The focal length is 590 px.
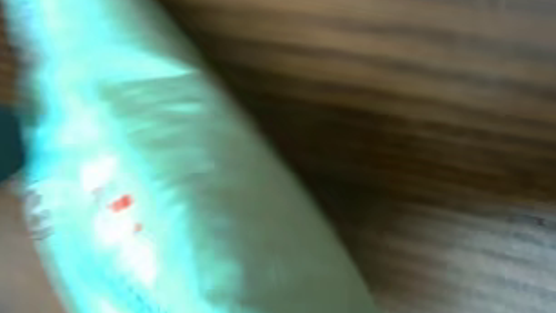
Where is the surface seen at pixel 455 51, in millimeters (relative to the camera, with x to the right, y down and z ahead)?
(30, -17, 101)

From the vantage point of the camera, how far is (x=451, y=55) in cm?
10.1

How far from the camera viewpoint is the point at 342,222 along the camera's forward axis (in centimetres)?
12.5

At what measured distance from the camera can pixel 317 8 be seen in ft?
0.368

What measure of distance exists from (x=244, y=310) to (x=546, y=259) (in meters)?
0.055

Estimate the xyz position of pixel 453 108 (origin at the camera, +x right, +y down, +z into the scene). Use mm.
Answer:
(30, -8, 104)

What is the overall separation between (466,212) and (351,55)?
0.117ft

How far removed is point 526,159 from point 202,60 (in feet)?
0.224

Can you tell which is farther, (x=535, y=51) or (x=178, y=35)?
(x=178, y=35)

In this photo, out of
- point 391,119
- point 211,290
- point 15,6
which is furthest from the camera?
point 15,6

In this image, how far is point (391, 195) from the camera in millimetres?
117

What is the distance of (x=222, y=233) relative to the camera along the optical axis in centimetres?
9.5

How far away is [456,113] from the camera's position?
0.341ft

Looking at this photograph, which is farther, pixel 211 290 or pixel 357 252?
pixel 357 252

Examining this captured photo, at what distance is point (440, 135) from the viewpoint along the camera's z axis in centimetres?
10.7

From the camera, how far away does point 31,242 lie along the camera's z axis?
0.202m

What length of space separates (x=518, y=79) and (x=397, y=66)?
21 mm

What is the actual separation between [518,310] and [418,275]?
0.020 metres

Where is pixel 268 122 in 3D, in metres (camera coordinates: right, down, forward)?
(-0.002, -0.007, 0.127)

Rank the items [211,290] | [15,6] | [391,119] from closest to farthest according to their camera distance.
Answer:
[211,290], [391,119], [15,6]

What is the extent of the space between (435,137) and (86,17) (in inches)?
3.10

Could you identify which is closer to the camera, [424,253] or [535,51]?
[535,51]

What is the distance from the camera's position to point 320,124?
12.0 centimetres
